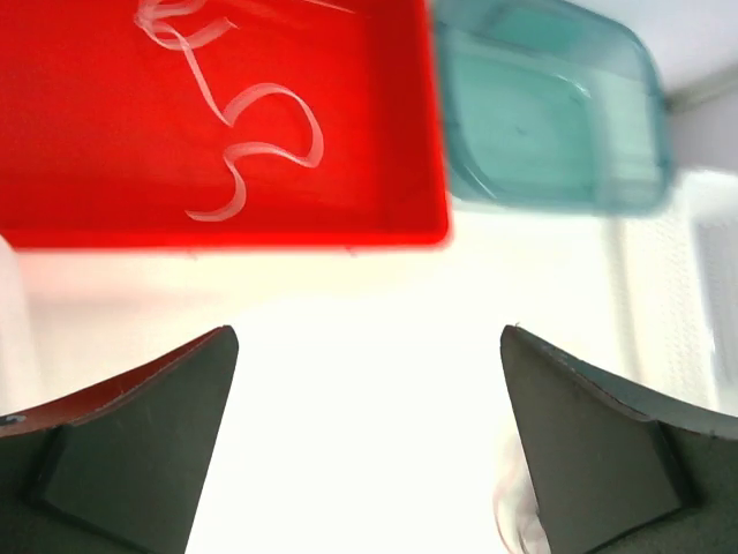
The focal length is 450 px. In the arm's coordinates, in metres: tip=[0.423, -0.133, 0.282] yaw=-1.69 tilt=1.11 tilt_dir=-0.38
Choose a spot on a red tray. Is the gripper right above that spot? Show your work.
Red tray: pixel (127, 114)
Where the gripper would land: (214, 353)
Error right in the picture ≈ -0.080 m
Error up in the picture ≈ 0.194 m
Picture right, in the arm's axes = (cos(yaw), sin(yaw)) = (cos(-1.69), sin(-1.69)) = (-0.119, -0.993)
Picture up, in the arm's axes = (-sin(yaw), cos(yaw)) = (0.993, -0.119)
Move = error right × picture right + error up × picture up = -0.080 × (-0.119, -0.993) + 0.194 × (0.993, -0.119) = (0.202, 0.056) m
New position = tip + move = (0.423, -0.133) + (0.202, 0.056) = (0.625, -0.077) m
Distance to move = √(0.202² + 0.056²) = 0.210 m
Lined up (within 0.02 m)? 0.210 ≥ 0.02, so no
